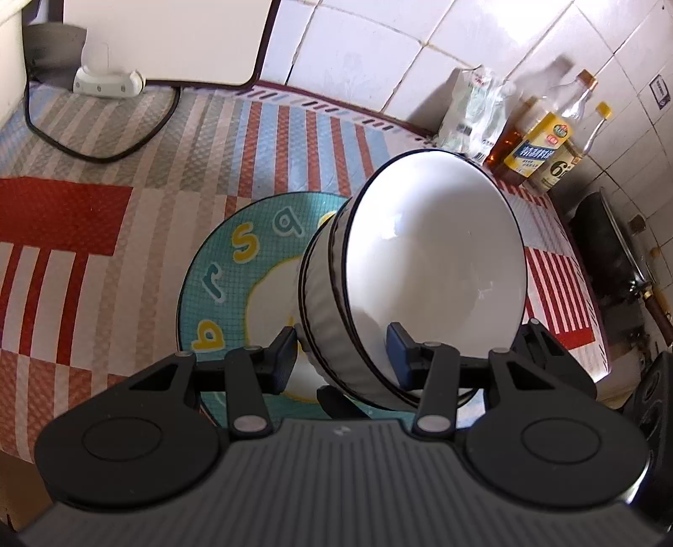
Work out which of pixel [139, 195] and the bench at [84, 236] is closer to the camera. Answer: bench at [84, 236]
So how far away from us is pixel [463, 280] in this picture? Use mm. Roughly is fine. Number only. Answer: 162
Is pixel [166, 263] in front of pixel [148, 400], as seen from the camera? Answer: no
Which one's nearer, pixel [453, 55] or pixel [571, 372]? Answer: pixel [571, 372]
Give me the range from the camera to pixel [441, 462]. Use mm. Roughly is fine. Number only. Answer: 49
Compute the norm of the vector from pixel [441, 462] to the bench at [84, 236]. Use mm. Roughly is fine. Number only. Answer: 272
